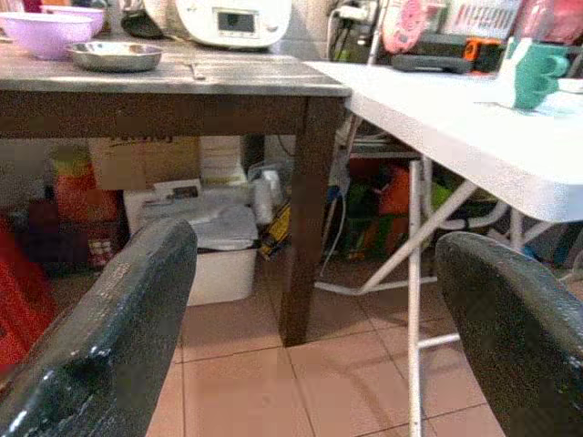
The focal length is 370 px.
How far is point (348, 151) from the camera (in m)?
1.101
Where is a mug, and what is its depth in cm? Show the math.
Position in the image: (533, 66)
Edge pixels: (500, 68), (558, 81)
Span in the image = √((558 − 500)² + (81 − 68)²) = 59 px
Actual span ≈ 8.6 cm
Depth = focal length × actual span ÷ span in the image = 370 × 8.6 ÷ 59 = 53.9 cm
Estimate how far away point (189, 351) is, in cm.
99.1
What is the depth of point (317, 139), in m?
0.708
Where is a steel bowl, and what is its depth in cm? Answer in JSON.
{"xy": [96, 56], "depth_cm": 56.8}
